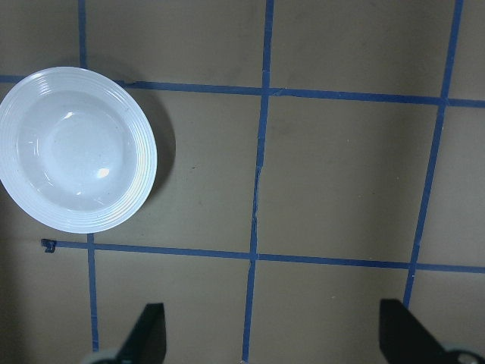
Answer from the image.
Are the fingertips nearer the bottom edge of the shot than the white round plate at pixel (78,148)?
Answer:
yes
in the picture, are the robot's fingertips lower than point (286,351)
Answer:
no
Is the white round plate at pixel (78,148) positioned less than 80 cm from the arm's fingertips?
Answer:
yes
